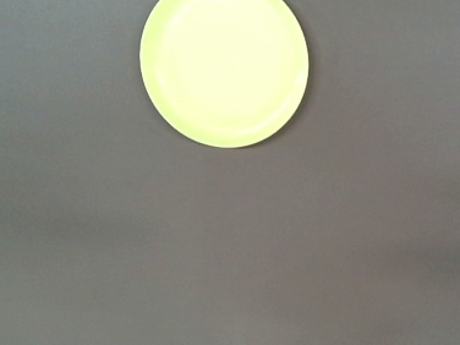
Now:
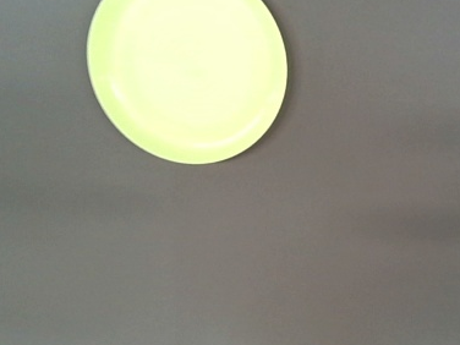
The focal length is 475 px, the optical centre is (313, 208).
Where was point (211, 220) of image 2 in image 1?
[237, 201]
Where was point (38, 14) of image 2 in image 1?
[100, 17]
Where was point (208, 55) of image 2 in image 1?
[241, 54]
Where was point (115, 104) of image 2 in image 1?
[160, 94]
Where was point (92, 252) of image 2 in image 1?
[129, 229]
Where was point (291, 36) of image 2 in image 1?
[312, 37]
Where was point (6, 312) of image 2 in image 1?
[48, 285]
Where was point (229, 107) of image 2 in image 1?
[257, 98]
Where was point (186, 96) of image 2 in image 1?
[221, 88]
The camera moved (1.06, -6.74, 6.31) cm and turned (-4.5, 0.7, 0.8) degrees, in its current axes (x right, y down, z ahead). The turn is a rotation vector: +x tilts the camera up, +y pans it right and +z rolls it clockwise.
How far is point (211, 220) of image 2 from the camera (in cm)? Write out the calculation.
Match in image 1: (237, 201)
Lens distortion: small
Without the rotation = (237, 201) rotated by (4.5, -0.7, -0.8) degrees = (230, 165)
Disparity in y = 165 - 220 = -55 px
Pixels from centre = 165 - 208 = -43 px
Depth = (focal length * move down - pixels from centre * move ahead) / disparity = (475 * (-6.74) - (-43) * 6.31) / (-55) = (-3201.5 - (-271.33)) / (-55) = -2930.17 / (-55) = 53.3 cm
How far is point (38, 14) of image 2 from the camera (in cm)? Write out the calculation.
Match in image 1: (100, 17)
Lens distortion: small
Without the rotation = (100, 17) rotated by (4.5, -0.7, -0.8) degrees = (82, -26)
Disparity in x = 82 - 38 = 44 px
Pixels from centre = 82 - 313 = -231 px
Depth = (focal length * move right - pixels from centre * move ahead) / disparity = (475 * 1.06 - (-231) * 6.31) / 44 = (503.5 - (-1457.61)) / 44 = 1961.11 / 44 = 44.6 cm
